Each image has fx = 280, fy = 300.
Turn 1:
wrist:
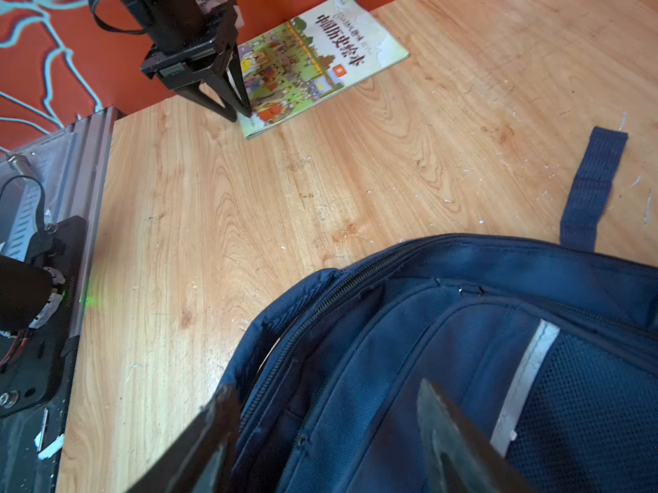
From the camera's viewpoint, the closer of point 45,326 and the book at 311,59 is point 45,326.
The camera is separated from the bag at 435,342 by 16 cm.
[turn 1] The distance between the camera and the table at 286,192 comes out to 30 cm.
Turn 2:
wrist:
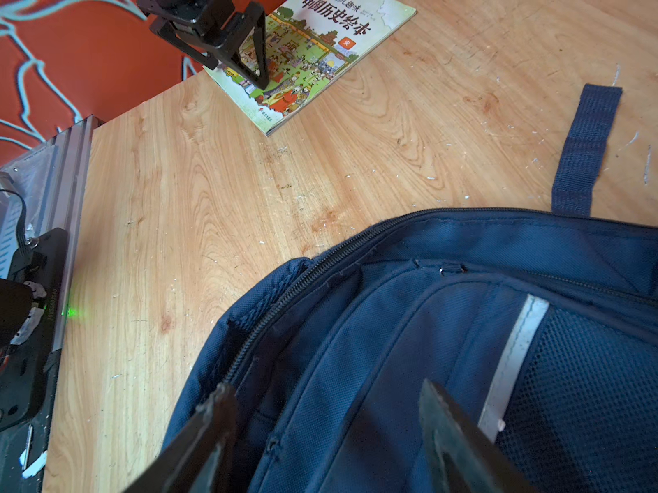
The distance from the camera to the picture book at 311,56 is 35 cm.
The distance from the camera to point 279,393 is 16 cm.
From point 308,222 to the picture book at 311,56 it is 23 cm.
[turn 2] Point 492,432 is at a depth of 12 cm.
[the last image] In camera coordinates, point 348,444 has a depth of 13 cm.
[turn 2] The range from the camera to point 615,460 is 11 cm.
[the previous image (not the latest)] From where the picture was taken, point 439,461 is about 8 cm away.
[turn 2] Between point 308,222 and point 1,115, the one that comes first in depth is point 308,222.
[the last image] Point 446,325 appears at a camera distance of 14 cm.
